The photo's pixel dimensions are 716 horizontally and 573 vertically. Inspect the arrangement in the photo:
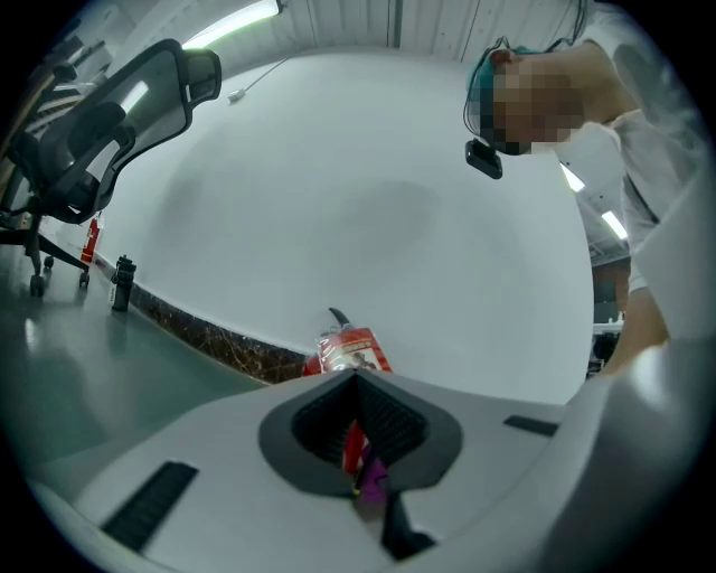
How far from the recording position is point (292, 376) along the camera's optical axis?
13.28 inches

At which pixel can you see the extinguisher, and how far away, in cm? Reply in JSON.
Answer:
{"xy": [349, 351], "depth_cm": 23.2}

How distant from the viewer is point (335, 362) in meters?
0.224

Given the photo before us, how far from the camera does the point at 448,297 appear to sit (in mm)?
368

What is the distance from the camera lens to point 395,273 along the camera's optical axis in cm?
38.3

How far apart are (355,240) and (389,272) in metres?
0.114

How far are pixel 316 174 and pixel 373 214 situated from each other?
8.63 inches

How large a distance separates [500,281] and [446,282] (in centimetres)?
16.4

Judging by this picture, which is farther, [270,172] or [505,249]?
[270,172]

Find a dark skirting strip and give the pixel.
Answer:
(201, 330)

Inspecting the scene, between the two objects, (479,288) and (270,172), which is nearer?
(479,288)

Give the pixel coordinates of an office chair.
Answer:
[96,139]

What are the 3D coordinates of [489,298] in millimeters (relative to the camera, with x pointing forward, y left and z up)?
(361, -334, -28)

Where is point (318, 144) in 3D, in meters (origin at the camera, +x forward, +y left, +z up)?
(0.452, 0.129, 0.472)

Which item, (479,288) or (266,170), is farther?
(266,170)

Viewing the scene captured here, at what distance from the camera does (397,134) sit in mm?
451

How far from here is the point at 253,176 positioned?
1.448ft

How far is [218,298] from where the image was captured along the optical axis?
0.383 m

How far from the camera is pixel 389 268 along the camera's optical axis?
0.385 meters

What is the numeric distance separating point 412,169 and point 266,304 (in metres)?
0.547
